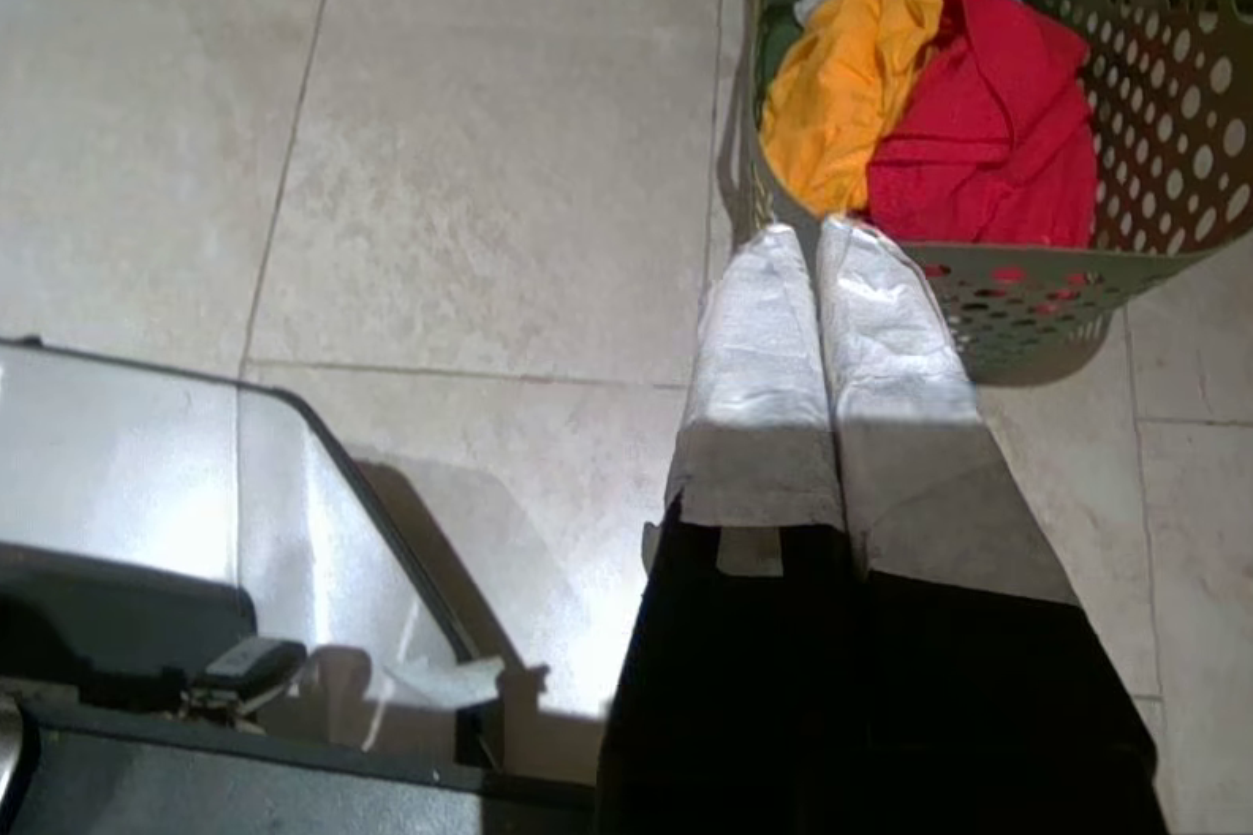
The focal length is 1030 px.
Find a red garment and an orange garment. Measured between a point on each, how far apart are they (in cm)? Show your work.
Red garment: pixel (980, 176), depth ≈ 69.3 cm
Orange garment: pixel (845, 76), depth ≈ 71.1 cm
Offset in the image plane ≈ 11.4 cm
Depth offset = 71.1 − 69.3 = 1.8 cm
Total distance = √(offset in the image plane² + depth offset²) = √(11.4² + 1.8²) = 11.5 cm
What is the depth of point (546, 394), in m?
0.757
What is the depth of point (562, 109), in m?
0.844
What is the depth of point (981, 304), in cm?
61.0
